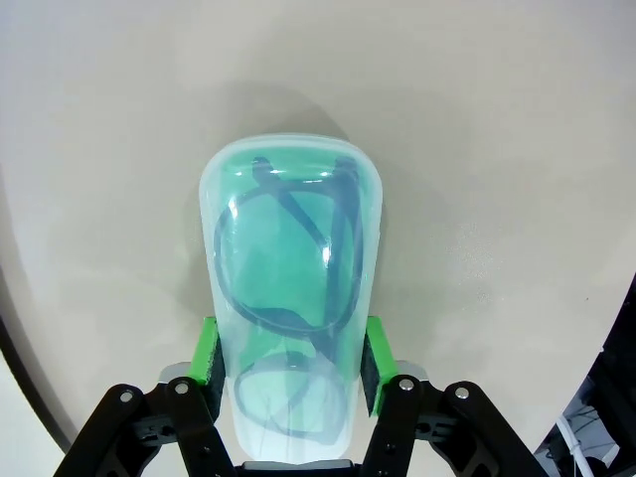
Question: Could you estimate how far the point at (557, 431) is from the camera in centimetres? A rough figure will do. Write numbers in words.
Answer: one hundred sixty-five centimetres

Question: Give the pixel coordinates of a green case.
Answer: (293, 269)

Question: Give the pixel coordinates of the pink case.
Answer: can't see any pink case

